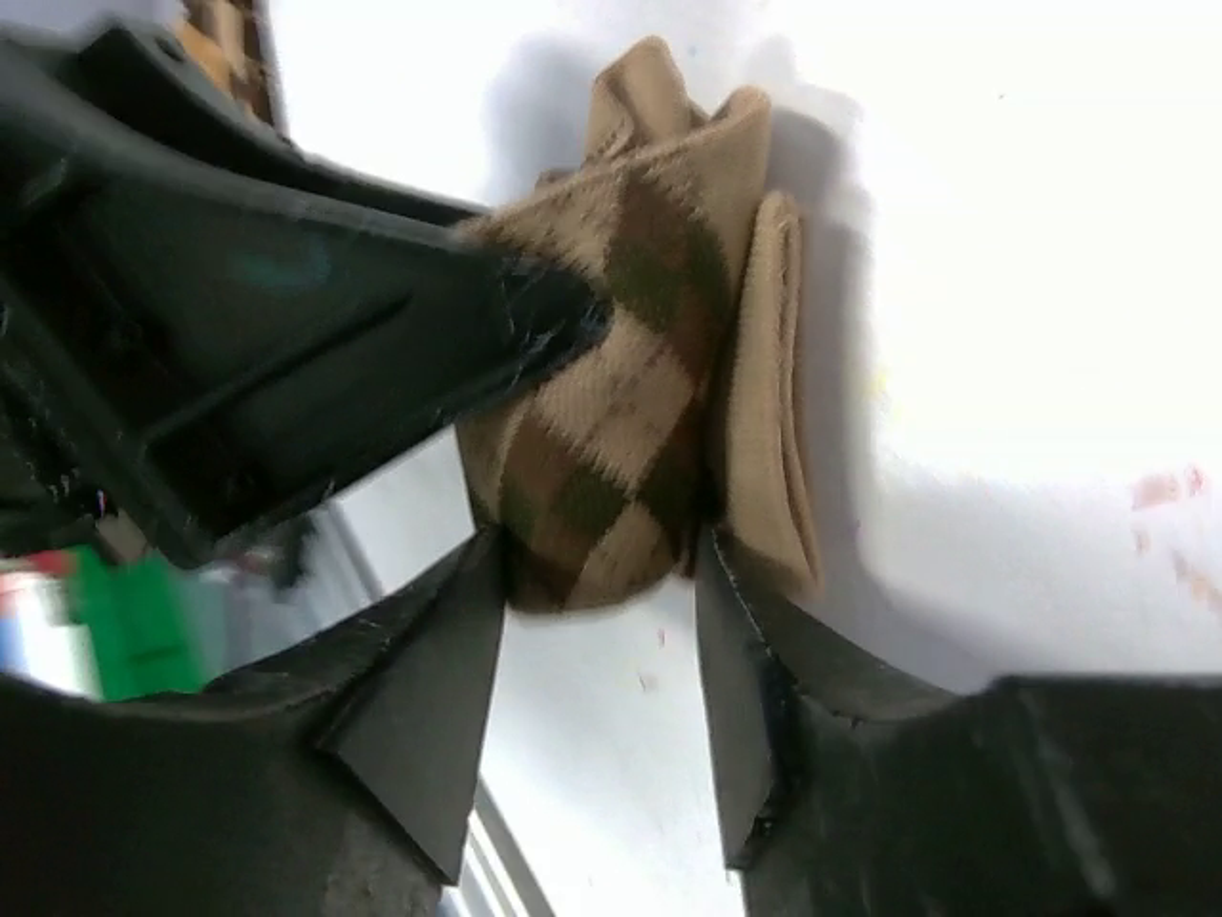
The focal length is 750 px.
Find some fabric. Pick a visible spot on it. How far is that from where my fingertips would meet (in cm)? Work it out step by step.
Where the fingertips would meet: pixel (599, 548), depth ≈ 14.9 cm
Fabric: pixel (596, 472), depth ≈ 14.3 cm
Ahead = object depth - fingertip depth = 14.3 - 14.9 = -0.6 cm
Right of the fingertips ≈ 0.0 cm
Down from the fingertips ≈ -1.5 cm
Total distance = √(ahead² + right² + down²) = √((-0.6)² + 0.0² + (-1.5)²) = 1.6 cm
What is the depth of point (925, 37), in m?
0.120
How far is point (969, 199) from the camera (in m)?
0.118
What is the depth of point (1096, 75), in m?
0.103
